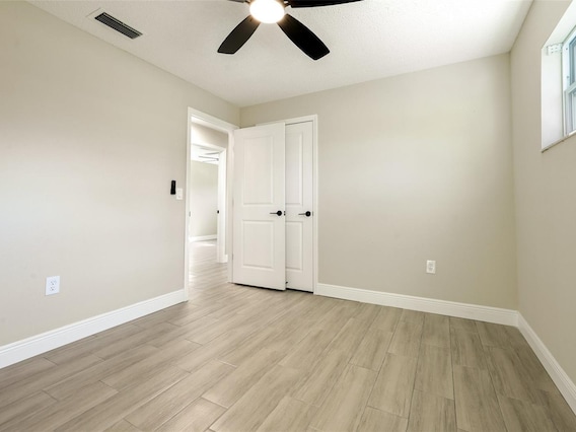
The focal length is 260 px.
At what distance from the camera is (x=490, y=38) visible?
206 centimetres

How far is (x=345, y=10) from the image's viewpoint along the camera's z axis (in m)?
1.83

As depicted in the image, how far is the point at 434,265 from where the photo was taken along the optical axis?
2520 mm

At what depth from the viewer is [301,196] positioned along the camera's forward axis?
10.7 feet

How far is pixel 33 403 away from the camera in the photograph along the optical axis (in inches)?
55.6

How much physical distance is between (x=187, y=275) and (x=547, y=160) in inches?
128

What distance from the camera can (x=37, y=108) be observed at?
6.28 ft

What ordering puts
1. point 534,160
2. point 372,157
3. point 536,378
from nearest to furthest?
point 536,378, point 534,160, point 372,157

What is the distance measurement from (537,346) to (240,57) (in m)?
3.34

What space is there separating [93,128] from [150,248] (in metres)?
1.16

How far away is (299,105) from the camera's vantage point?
3.29 meters

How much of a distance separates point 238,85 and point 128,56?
3.57ft

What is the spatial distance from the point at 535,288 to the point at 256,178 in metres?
2.98

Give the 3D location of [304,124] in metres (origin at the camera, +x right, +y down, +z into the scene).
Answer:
(0.22, -1.17, 3.25)

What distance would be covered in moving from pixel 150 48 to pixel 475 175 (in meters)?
3.22

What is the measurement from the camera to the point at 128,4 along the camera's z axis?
6.18ft

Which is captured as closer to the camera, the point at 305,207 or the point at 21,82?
the point at 21,82

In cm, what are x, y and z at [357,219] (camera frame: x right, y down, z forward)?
(81, 4, 292)

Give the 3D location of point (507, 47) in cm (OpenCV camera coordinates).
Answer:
(194, -149, 217)

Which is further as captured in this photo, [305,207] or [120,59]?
[305,207]

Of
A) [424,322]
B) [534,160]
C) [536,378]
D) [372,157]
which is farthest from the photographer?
[372,157]

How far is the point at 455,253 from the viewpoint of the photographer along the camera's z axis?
2.43m

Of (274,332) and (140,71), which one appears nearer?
(274,332)
